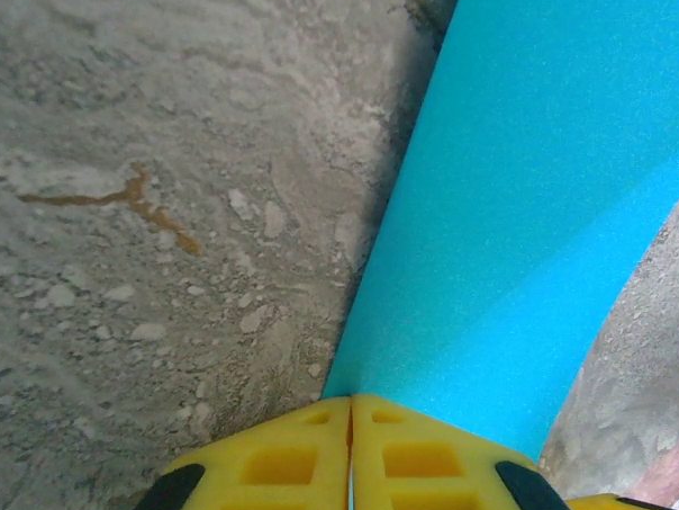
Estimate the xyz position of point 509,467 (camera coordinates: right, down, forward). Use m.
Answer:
(0.024, 0.030, 0.061)

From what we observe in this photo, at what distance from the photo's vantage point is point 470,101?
0.075 metres

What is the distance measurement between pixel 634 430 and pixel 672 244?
0.108 m

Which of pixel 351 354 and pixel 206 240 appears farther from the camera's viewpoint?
pixel 351 354

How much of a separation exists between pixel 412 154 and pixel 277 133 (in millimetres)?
24

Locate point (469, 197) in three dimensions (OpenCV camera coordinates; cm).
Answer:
(2.5, -1.1, 8.4)

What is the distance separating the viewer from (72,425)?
6.3cm

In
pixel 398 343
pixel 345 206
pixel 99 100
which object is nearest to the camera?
pixel 99 100

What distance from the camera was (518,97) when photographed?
0.080 m

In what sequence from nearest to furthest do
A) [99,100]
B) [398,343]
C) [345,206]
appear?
[99,100] < [345,206] < [398,343]

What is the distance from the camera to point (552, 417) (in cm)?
14.6

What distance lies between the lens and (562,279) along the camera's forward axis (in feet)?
0.372

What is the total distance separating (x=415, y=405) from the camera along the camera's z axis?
0.104m

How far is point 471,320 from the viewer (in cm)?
10.1

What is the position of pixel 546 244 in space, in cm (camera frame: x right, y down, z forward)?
(4.9, -0.2, 10.3)

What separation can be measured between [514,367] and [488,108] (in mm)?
74

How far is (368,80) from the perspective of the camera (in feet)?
0.210

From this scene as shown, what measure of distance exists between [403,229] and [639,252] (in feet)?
0.298

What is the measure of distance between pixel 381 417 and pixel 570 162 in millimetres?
67

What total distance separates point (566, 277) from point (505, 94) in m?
0.058

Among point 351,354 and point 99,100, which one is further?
point 351,354

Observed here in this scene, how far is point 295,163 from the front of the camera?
0.064 m

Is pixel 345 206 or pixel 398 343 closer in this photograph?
pixel 345 206
